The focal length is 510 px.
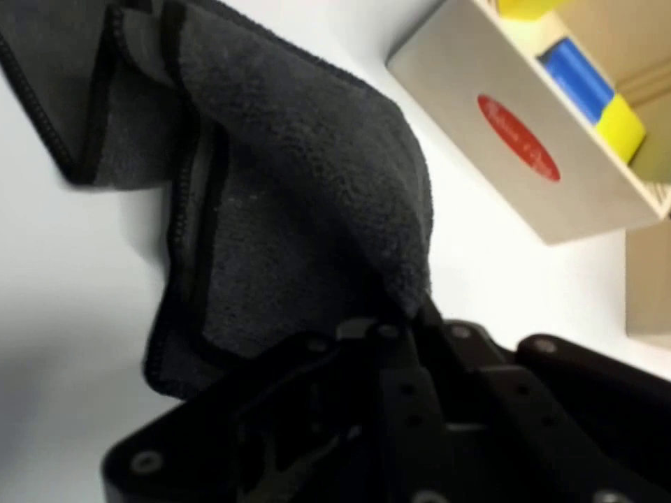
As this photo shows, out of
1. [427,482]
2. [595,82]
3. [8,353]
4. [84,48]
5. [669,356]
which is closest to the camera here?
[427,482]

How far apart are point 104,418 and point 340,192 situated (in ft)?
0.395

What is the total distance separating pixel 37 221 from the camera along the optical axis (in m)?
0.179

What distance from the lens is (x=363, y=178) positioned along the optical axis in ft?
0.444

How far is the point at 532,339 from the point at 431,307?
0.028 metres

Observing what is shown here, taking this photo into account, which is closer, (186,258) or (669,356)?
(186,258)

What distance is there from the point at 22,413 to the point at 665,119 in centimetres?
33.9

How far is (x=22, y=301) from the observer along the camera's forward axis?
17.3 cm

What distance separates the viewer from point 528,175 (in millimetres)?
265

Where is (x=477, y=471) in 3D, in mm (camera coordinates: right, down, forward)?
(23, 36, 87)

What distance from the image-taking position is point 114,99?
0.186m

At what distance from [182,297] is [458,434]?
0.120 metres

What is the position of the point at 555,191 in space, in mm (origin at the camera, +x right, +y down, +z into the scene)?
(108, -30, 263)

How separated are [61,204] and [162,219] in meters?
0.037

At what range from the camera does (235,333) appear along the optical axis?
177 millimetres

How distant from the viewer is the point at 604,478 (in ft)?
0.250

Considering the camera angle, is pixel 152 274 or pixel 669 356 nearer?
pixel 152 274

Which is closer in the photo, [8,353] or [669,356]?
[8,353]

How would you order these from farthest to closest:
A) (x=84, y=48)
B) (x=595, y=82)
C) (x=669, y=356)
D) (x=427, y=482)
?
(x=669, y=356) → (x=595, y=82) → (x=84, y=48) → (x=427, y=482)

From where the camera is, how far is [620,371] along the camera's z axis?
0.116m

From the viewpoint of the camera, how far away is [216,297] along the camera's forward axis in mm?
178

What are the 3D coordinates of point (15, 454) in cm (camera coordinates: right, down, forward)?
(-10.7, 6.8, 16.4)

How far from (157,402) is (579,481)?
152 mm
